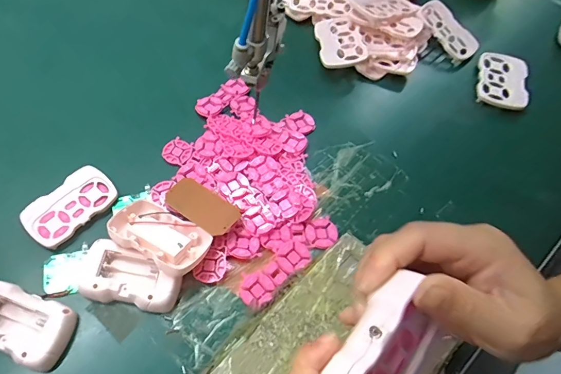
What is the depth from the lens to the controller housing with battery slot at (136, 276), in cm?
34.1
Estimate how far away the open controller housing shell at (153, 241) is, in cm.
35.4
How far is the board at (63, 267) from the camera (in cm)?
35.4
